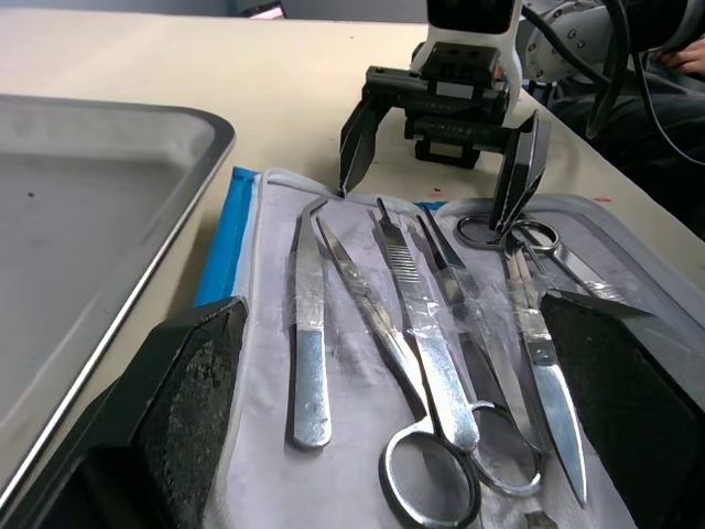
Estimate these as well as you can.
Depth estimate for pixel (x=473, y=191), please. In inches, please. 9.7in.
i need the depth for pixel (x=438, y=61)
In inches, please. 8.7in.
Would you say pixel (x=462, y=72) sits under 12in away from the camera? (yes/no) Yes.
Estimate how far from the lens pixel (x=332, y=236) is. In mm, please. 185mm.
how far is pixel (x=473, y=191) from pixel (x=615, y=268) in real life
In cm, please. 8.5cm.
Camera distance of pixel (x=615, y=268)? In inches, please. 7.5in.
